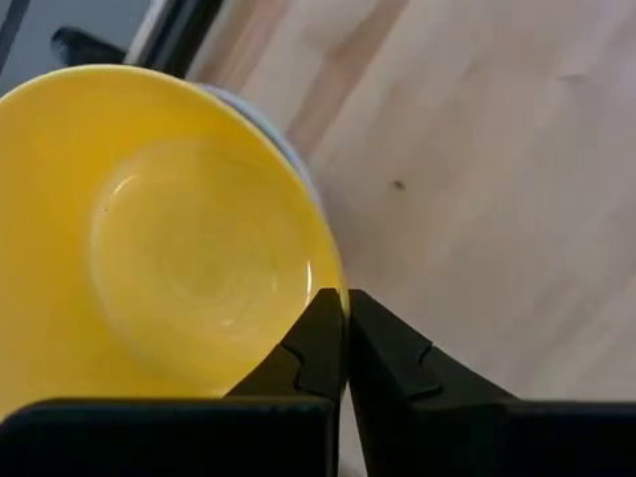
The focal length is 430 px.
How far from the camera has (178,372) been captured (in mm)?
147

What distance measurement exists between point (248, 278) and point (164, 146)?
5.0 cm

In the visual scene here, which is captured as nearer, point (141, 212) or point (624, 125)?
point (141, 212)

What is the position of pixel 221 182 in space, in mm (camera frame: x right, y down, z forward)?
(-31, -18, 136)

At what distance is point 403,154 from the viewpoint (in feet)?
0.759

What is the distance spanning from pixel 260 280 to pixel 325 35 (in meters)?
0.168

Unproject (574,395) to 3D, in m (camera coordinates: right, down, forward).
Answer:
(0.123, 0.076, 0.208)

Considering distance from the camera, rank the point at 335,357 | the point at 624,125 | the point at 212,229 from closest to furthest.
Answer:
1. the point at 335,357
2. the point at 212,229
3. the point at 624,125

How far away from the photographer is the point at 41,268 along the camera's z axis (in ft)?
0.456

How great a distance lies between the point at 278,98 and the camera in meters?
0.254

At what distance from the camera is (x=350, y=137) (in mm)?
241

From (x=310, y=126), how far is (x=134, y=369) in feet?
0.528

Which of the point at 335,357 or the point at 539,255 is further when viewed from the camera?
the point at 539,255

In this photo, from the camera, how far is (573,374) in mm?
208

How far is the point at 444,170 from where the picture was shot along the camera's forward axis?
225mm

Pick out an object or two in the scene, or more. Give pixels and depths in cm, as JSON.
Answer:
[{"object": "yellow bowl", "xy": [129, 252], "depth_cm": 14.7}, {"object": "black frame rail", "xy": [163, 39], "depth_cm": 26.9}]

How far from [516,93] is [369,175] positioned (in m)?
0.082

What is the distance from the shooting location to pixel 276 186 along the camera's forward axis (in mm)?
131
